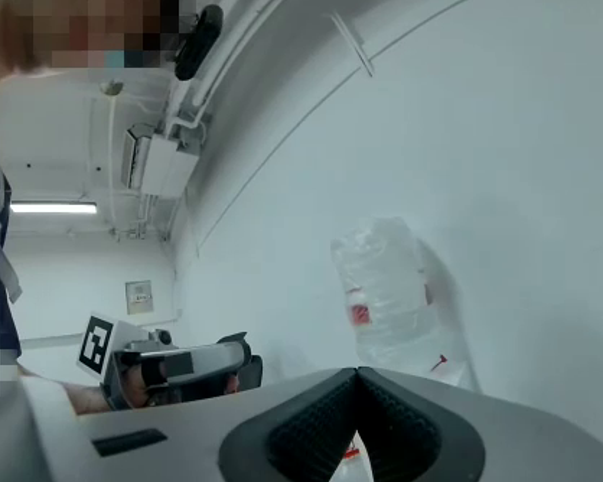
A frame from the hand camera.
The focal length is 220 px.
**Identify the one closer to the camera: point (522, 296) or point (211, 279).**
Point (522, 296)

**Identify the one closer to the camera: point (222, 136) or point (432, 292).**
Point (432, 292)

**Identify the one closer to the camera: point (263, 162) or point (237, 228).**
Point (263, 162)

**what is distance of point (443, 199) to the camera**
Approximately 0.62 m

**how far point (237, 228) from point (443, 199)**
Approximately 1.52 m

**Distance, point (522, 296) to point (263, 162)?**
Approximately 1.57 m

